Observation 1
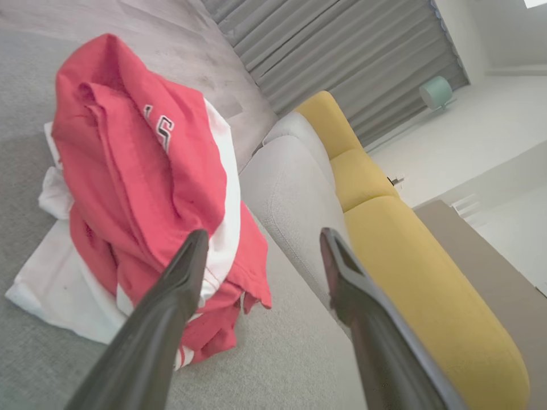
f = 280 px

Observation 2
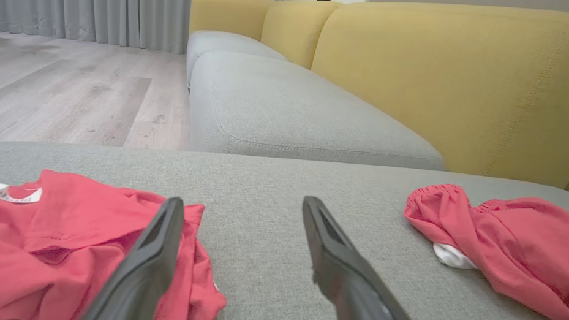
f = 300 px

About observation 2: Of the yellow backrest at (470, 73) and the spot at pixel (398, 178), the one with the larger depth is the yellow backrest at (470, 73).
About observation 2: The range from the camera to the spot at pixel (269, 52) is 1833 mm.
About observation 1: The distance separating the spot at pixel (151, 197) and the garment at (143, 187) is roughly 7 mm.
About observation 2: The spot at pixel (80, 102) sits 1441 mm from the camera.
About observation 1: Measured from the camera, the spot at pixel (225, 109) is 1875 mm away.
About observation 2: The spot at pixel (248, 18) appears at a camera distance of 2595 mm.
